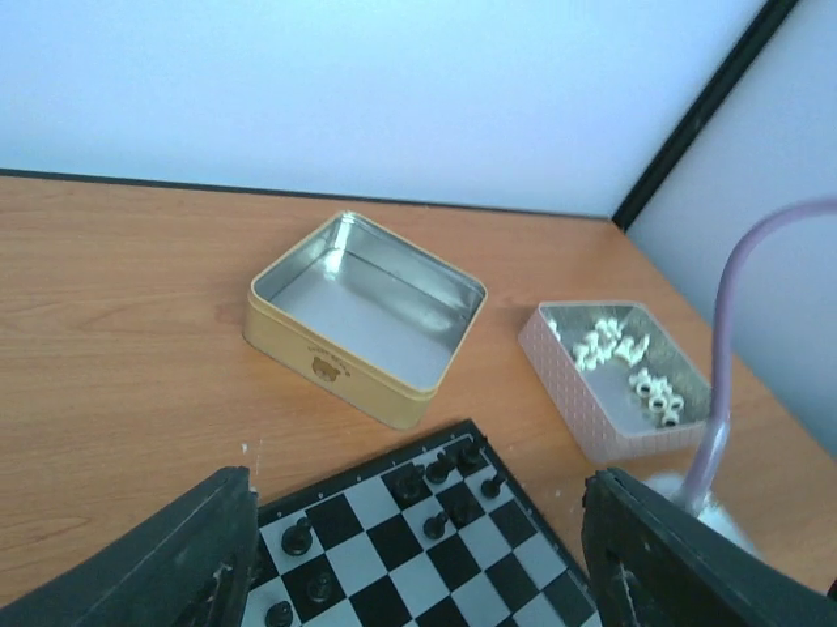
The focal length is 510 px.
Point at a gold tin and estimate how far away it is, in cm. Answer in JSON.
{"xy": [358, 310], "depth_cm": 53.3}
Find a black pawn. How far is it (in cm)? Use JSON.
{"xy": [434, 525], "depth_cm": 36.6}
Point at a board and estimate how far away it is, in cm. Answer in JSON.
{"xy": [498, 568], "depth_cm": 36.6}
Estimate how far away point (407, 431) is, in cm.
44.6
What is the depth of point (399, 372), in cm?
48.9
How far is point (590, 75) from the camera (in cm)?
71.5
